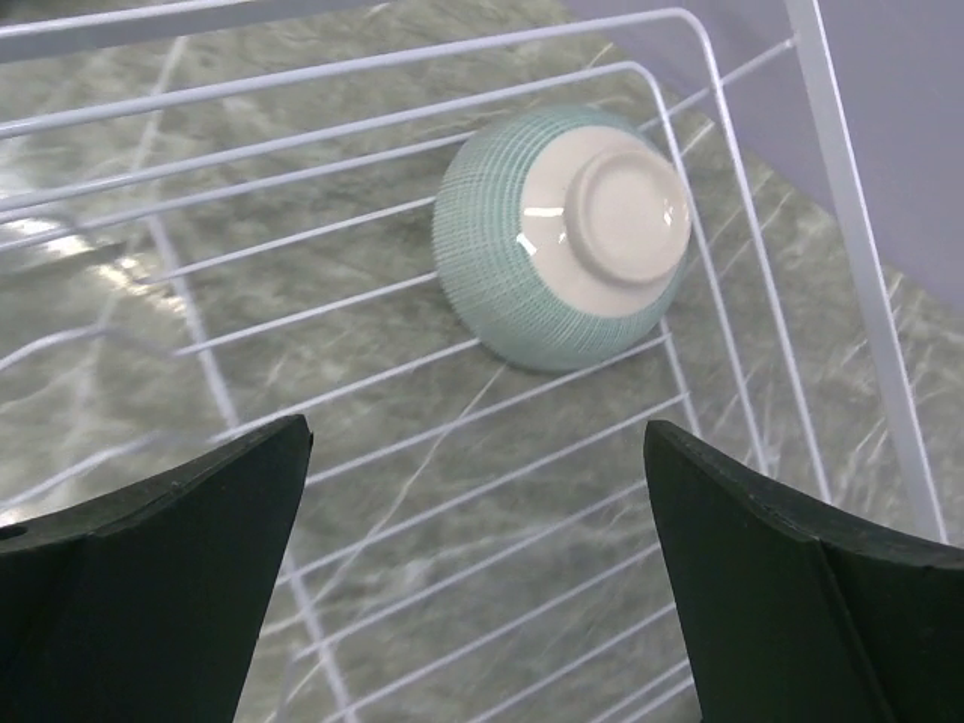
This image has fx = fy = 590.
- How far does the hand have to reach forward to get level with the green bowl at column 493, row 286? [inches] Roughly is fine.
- 3 inches.
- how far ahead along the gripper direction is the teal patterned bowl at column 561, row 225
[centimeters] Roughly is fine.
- 9 centimeters.
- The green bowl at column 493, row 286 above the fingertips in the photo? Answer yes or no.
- Yes.
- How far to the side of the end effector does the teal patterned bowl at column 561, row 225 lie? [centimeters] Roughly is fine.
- 3 centimeters right.
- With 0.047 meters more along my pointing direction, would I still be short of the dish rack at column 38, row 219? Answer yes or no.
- Yes.
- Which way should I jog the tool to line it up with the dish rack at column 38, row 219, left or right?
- Left.
